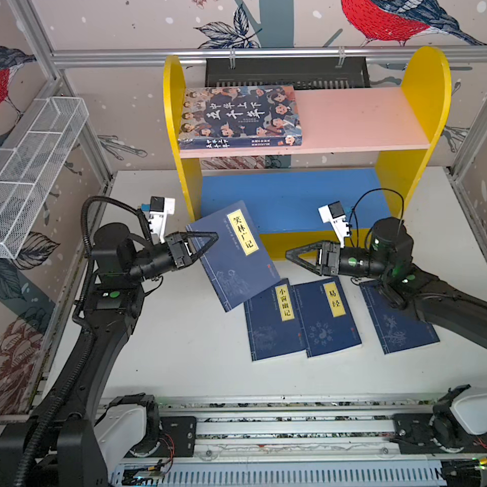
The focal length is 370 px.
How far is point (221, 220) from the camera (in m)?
0.744
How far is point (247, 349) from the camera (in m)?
0.860
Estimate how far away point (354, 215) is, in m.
0.735
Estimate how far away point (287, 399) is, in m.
0.811
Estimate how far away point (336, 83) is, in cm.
95.6
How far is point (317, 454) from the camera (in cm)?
73.1
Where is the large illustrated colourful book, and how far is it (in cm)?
(223, 117), 72.9 cm
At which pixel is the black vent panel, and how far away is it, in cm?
(338, 75), 95.3 cm
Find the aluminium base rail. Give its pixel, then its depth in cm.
(271, 432), 76.1 cm
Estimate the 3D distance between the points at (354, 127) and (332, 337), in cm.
48.5
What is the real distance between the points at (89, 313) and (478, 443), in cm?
76.7
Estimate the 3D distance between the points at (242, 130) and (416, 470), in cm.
73.6
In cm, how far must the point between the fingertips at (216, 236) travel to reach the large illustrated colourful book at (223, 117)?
23.8
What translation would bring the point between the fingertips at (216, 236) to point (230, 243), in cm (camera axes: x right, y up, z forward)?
2.7, -1.5, 0.8
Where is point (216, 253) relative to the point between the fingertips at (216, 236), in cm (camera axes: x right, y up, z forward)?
0.2, -3.3, -0.9
